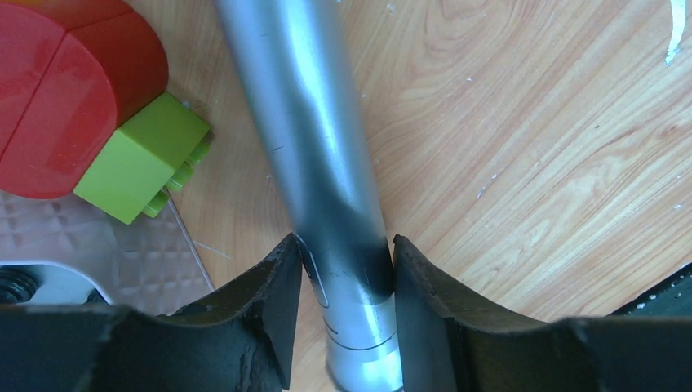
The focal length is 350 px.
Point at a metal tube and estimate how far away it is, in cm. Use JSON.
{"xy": [284, 38], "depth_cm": 8.8}
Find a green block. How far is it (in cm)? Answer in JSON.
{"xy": [154, 149], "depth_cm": 10.4}
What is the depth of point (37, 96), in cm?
9.2
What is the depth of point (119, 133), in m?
0.10
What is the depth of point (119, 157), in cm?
10.3
